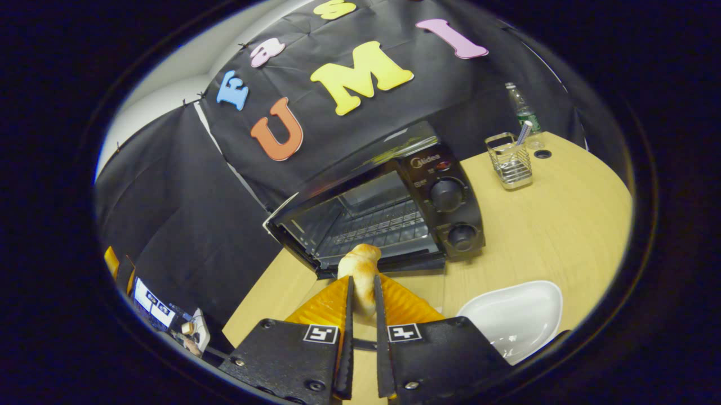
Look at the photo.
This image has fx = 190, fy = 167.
| camera-to-black electric oven @ (383,217) distance (centimetres) | 39.6 |
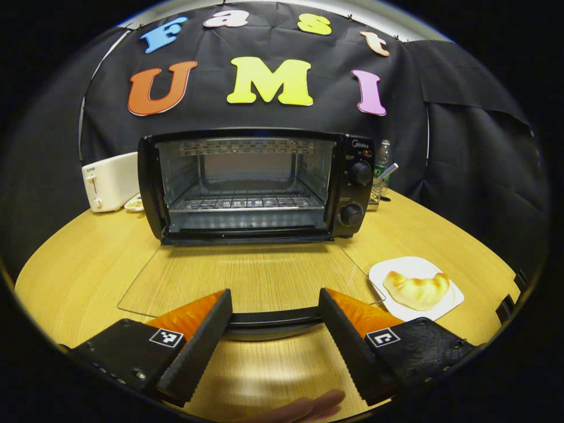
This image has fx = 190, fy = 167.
| camera-to-black electric oven @ (251,182) distance (centimetres) | 41.1 |
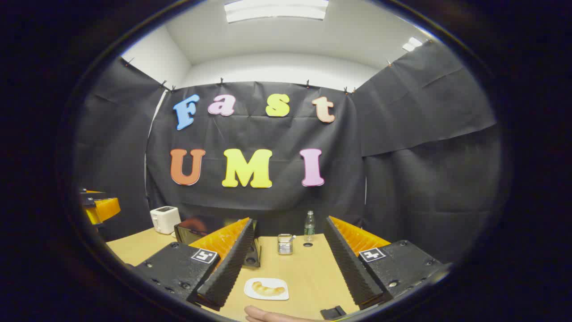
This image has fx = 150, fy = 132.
| camera-to-point (199,229) distance (centimetres) | 43.6 |
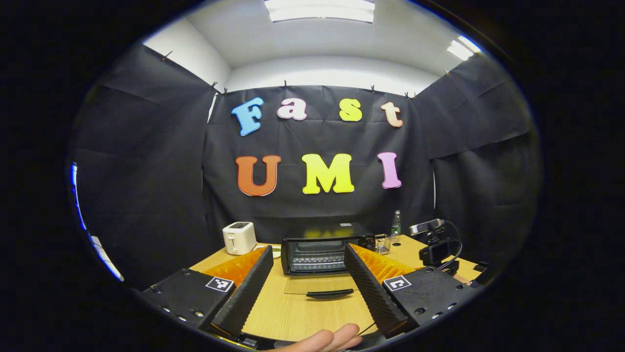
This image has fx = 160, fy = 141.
| camera-to-toaster @ (239,237) distance (centimetres) | 58.3 |
